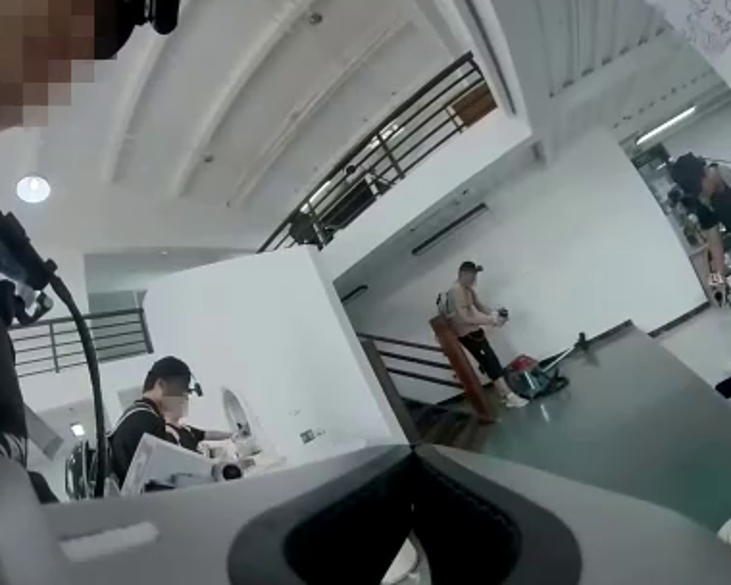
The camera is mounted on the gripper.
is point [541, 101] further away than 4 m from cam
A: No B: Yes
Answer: A: No
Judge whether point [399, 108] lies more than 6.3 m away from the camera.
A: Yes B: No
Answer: B: No
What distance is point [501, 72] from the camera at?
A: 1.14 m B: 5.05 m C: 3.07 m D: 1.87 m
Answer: D: 1.87 m
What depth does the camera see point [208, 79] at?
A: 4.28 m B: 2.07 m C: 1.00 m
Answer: A: 4.28 m
